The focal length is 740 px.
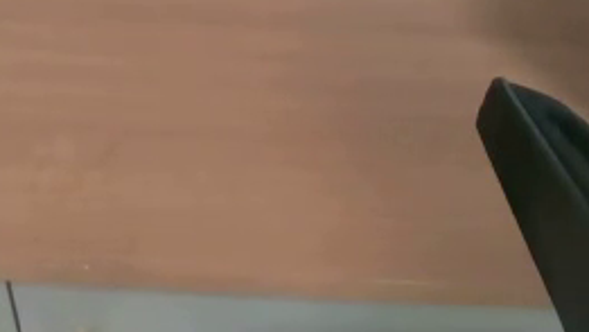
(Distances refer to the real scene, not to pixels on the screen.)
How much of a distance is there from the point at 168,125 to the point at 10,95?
4.42 inches

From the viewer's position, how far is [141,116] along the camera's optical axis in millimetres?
475

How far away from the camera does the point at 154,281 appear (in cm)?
38.1

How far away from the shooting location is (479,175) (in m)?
0.471

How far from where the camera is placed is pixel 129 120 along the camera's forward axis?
46.9 centimetres

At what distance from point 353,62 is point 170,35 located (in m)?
0.137

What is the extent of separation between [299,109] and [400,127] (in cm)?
6.7

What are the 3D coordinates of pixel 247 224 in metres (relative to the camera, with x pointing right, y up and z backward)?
(-0.028, -0.033, -0.418)

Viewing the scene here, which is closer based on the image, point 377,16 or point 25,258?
point 25,258

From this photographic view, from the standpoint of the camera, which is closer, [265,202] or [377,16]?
[265,202]

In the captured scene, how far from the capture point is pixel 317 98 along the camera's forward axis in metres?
0.511

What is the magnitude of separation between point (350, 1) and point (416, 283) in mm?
289

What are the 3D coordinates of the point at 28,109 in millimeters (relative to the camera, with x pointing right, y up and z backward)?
(-177, 38, -466)

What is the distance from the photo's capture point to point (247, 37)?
0.556m

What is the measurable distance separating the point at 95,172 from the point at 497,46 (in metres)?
0.325

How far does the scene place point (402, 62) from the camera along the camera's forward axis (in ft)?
1.822

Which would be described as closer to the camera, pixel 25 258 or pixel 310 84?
pixel 25 258

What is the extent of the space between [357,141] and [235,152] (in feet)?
0.260

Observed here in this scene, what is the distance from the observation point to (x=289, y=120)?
1.605 ft

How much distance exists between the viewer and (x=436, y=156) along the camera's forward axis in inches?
18.91

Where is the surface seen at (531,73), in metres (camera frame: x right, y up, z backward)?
(0.167, 0.068, -0.563)
